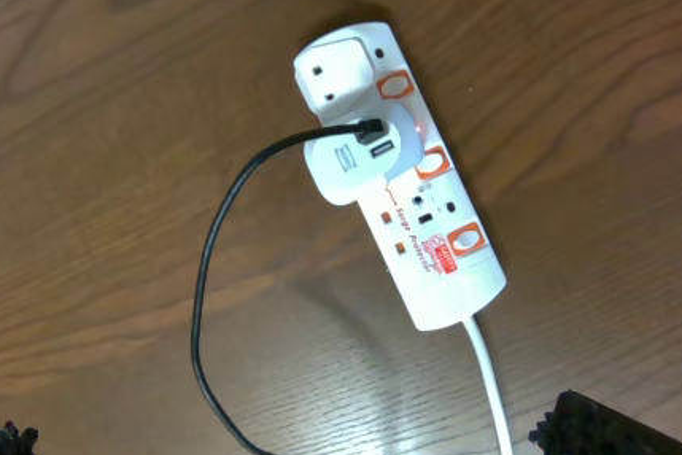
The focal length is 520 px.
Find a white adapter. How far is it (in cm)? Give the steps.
Pixel: (353, 70)
Edge pixels: (321, 37), (454, 322)
Apparent size = √((454 - 321)² + (322 - 37)²) = 315 px
Physical size ≈ 20.5 cm
Depth = focal length · physical size / apparent size = 520 · 20.5 / 315 = 33.8 cm
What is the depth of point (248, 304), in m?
0.405
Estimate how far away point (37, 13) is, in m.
0.421
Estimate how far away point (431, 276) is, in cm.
33.8
